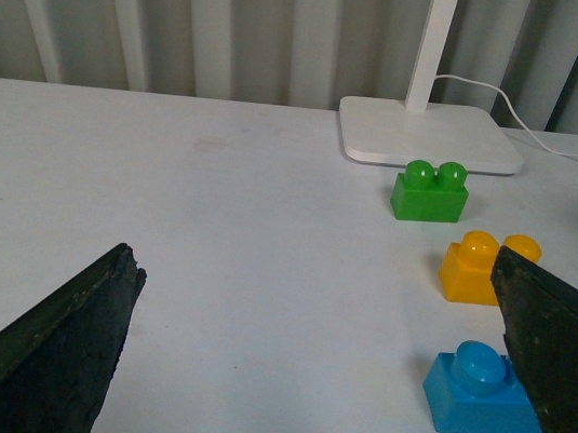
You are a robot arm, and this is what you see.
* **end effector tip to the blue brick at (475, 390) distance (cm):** 19.2
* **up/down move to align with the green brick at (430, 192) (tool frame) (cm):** down: 14.3
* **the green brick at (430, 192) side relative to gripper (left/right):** right
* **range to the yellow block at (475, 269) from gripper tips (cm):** 26.9
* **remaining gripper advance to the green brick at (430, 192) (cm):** 26.7
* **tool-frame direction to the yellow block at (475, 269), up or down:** down
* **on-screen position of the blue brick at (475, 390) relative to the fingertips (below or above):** below
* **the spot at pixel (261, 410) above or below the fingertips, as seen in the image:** below
